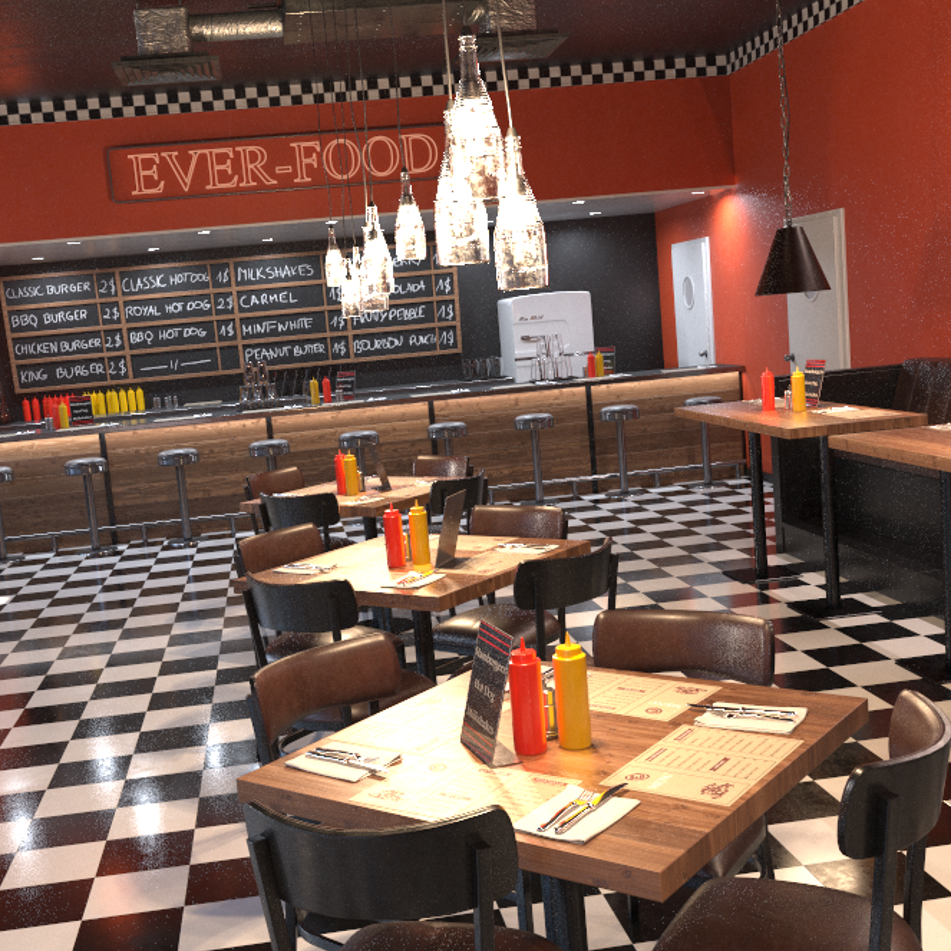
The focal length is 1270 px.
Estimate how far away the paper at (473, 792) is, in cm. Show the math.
Edges: (371, 782), (557, 794)
Physical size ≈ 35.3 cm
Apparent size = √((557 - 371)² + (794 - 782)²) = 186 px
Distance from the camera = focal length · physical size / apparent size = 1270 · 35.3 / 186 = 241.0 cm
